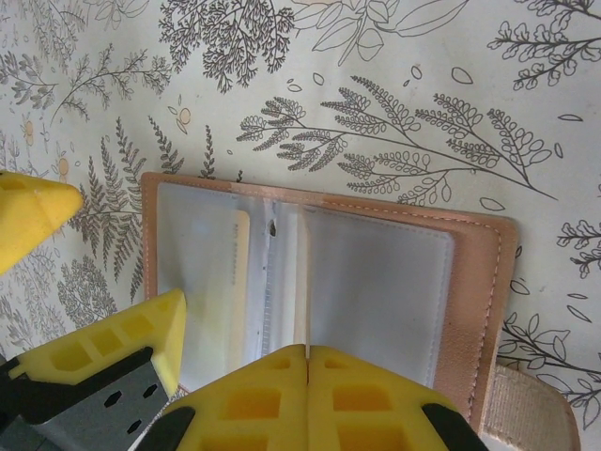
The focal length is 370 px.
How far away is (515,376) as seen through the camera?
3.91 inches

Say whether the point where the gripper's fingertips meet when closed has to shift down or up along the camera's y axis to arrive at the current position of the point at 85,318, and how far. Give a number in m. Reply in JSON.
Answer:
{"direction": "down", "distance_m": 0.026}

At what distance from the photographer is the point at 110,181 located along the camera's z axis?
0.685 ft

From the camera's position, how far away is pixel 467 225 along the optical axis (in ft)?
0.336

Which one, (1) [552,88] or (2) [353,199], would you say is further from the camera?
(2) [353,199]

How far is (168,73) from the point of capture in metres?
0.173

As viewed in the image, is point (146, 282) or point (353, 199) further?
point (146, 282)

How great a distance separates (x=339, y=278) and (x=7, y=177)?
182 millimetres

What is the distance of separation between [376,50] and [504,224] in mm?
66

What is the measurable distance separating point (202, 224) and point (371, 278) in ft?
0.255

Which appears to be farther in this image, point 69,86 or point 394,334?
point 69,86

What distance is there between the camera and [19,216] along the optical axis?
0.185 metres

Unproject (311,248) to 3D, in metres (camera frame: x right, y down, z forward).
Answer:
(0.003, 0.008, 0.129)

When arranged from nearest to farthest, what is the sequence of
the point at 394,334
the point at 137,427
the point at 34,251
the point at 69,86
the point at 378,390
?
the point at 378,390 → the point at 394,334 → the point at 137,427 → the point at 69,86 → the point at 34,251

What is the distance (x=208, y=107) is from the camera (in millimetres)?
160

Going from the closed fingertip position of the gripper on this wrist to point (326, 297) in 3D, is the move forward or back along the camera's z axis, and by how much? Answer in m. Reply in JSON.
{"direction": "forward", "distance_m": 0.034}

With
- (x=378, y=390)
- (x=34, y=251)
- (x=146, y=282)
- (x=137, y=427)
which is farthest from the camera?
(x=34, y=251)

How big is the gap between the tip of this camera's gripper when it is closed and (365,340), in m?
0.033

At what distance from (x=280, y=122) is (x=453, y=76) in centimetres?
6.2

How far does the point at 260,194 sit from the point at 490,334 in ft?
0.294

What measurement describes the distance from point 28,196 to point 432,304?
197 mm

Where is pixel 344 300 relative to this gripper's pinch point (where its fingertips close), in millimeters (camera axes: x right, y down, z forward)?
(13, -10, 30)

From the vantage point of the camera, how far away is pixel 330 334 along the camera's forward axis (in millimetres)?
127

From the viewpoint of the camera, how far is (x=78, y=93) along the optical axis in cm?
22.1

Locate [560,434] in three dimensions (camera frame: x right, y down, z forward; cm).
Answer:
(6.7, 5.4, 9.4)

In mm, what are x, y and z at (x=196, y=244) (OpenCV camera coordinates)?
(-46, 8, 159)

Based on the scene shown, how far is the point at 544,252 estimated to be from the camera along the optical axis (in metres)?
0.095
